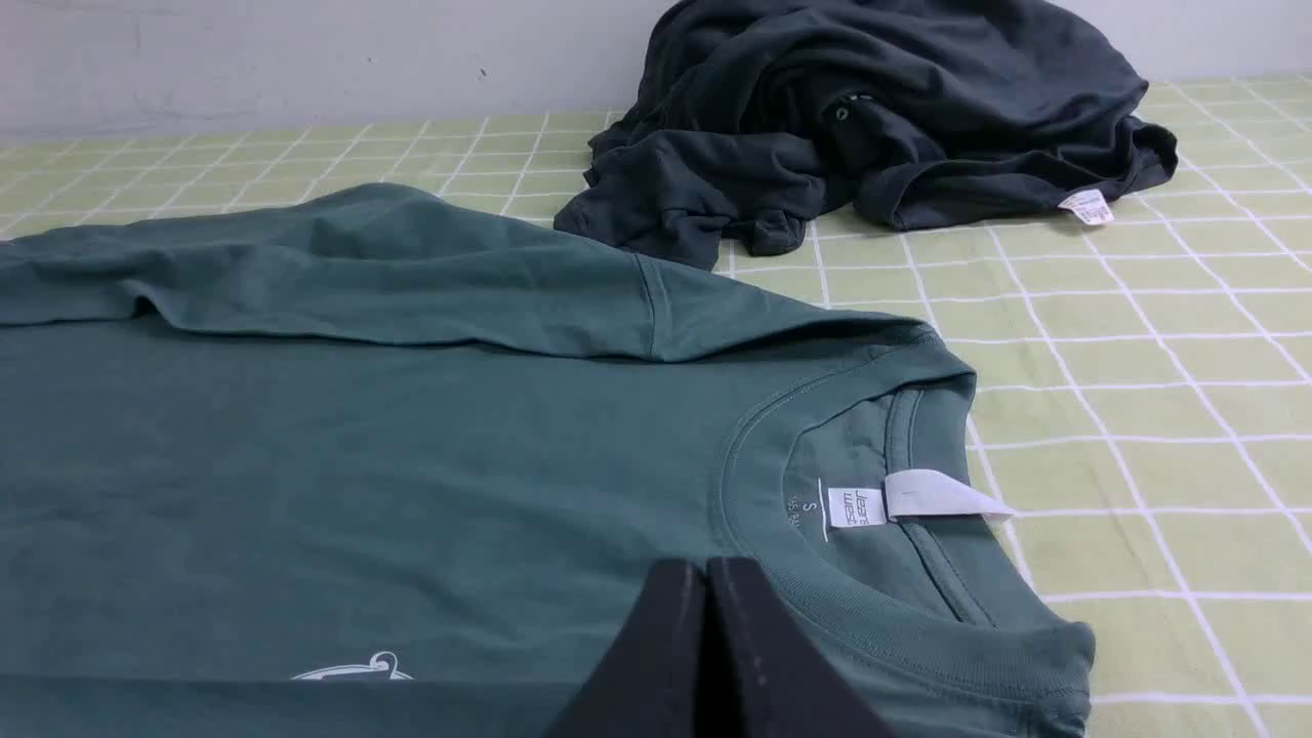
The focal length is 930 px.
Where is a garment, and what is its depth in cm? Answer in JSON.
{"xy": [931, 111], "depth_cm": 50.3}
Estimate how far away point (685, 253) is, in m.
0.49
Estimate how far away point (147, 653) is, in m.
0.31
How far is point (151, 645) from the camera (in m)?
0.31
